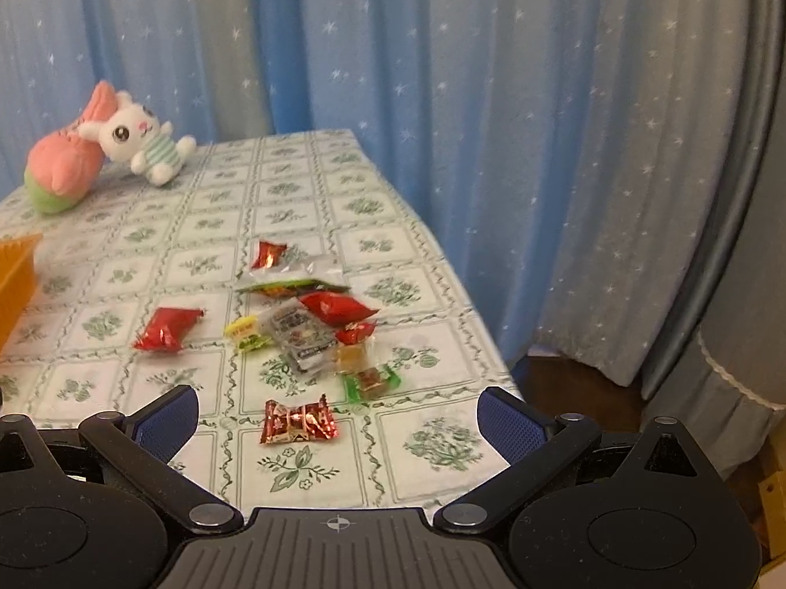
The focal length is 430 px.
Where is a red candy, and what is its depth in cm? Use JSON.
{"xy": [298, 422], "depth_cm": 29.4}
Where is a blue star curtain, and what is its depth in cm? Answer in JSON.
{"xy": [397, 31], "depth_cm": 78.5}
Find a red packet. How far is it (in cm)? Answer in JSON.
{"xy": [168, 328], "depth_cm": 35.9}
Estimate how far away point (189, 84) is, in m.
0.875
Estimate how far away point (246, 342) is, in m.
0.366
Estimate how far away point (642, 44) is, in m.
0.681
